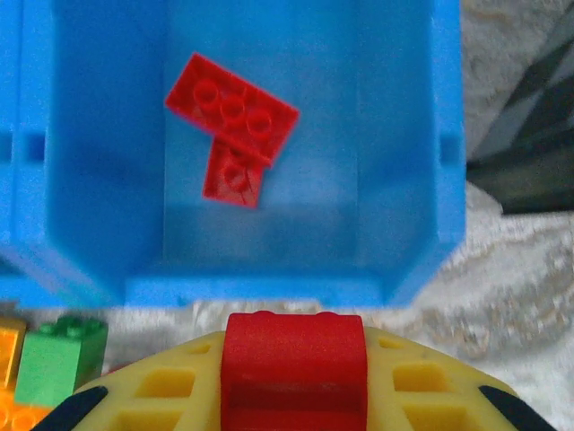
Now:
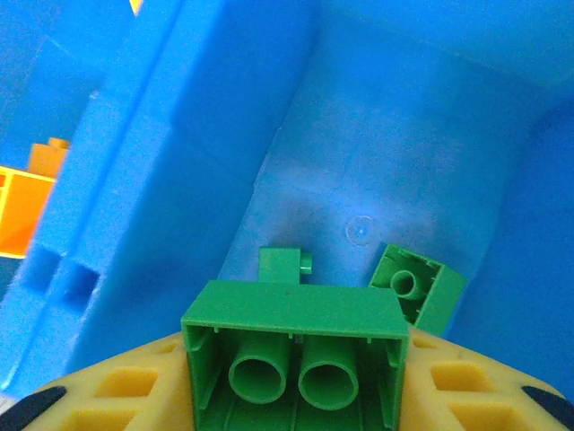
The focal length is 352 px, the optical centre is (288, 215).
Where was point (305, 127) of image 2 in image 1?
out of view
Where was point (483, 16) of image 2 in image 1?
out of view
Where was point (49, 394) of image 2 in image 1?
on the gripper
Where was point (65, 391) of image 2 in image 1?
on the gripper
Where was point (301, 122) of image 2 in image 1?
out of view
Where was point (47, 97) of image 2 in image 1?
out of view
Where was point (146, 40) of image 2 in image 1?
out of view
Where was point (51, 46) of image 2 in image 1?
out of view
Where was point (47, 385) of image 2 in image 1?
on the gripper
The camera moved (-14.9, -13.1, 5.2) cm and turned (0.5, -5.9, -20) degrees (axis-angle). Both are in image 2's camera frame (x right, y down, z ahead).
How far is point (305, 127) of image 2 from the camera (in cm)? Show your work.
Match in image 1: out of view, so can't triangulate
Estimated depth ≈ 19.4 cm
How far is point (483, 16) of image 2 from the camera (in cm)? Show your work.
Match in image 1: out of view, so can't triangulate
Estimated depth ≈ 17.2 cm
